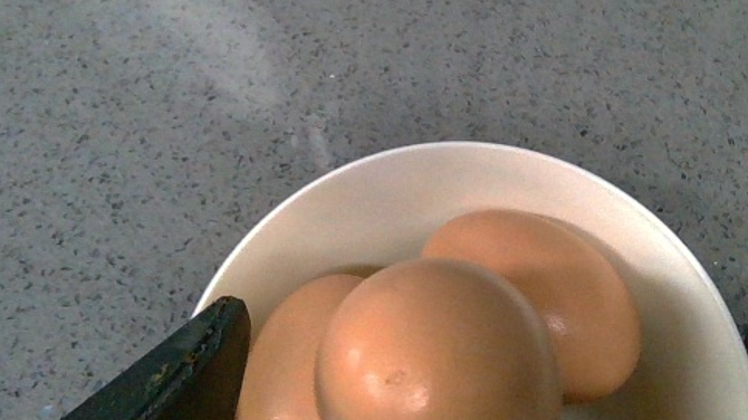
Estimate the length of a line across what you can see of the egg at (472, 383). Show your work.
Real size ≈ 4.0 cm
Opposite edges: (316, 383), (559, 383)
Apparent size = 559 - 316 = 243 px
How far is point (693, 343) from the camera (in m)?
0.130
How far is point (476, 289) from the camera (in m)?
0.095
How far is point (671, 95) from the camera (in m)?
0.219
